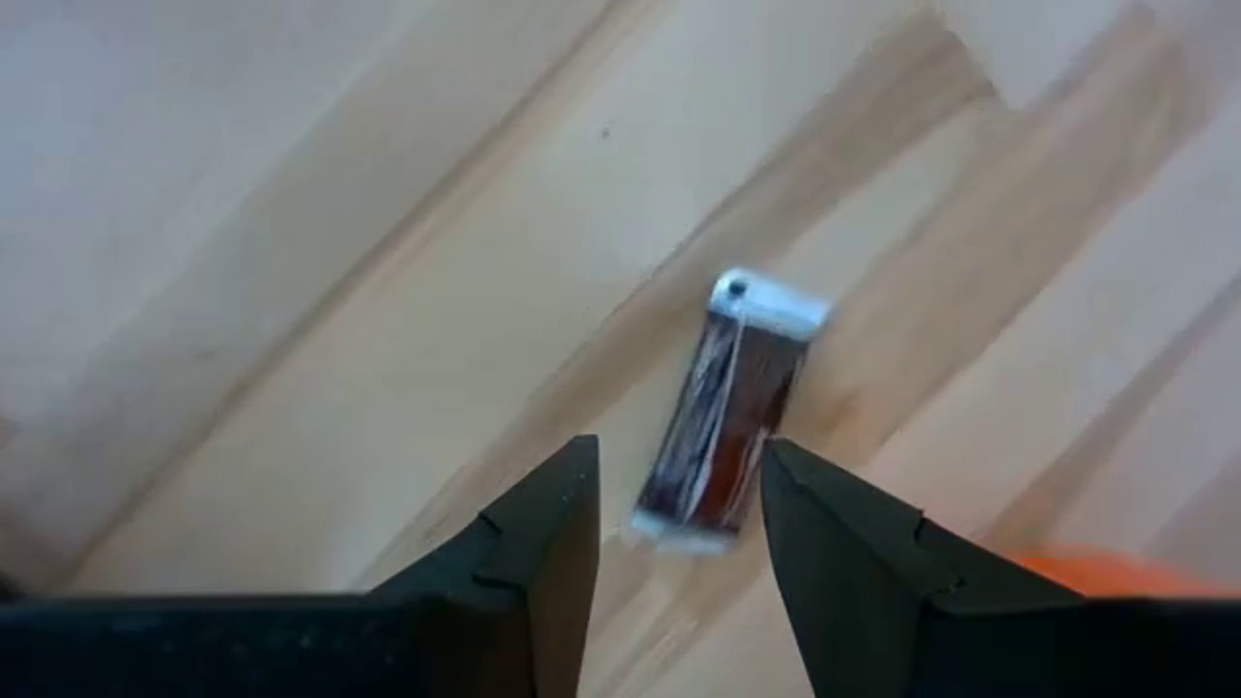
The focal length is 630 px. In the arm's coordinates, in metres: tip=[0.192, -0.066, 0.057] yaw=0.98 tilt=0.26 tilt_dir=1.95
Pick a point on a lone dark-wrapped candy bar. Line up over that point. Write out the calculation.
Lone dark-wrapped candy bar: at (728, 427)
Going straight down, the gripper lands at: (627, 393)
Error right in the picture ≈ 0.024 m
Error up in the picture ≈ -0.008 m
Picture right, in the arm's axes = (cos(yaw), sin(yaw)) = (cos(0.98), sin(0.98)) = (0.557, 0.830)
Picture up, in the arm's axes = (-sin(yaw), cos(yaw)) = (-0.830, 0.557)
Move = error right × picture right + error up × picture up = 0.024 × (0.557, 0.830) + (-0.008) × (-0.830, 0.557) = (0.020, 0.015) m
Goal = tip + move = (0.192, -0.066) + (0.020, 0.015) = (0.212, -0.051) m
Length of the move = √(0.020² + 0.015²) = 0.025 m
Already lined up (within 0.02 m)? 0.025 ≥ 0.02, so no
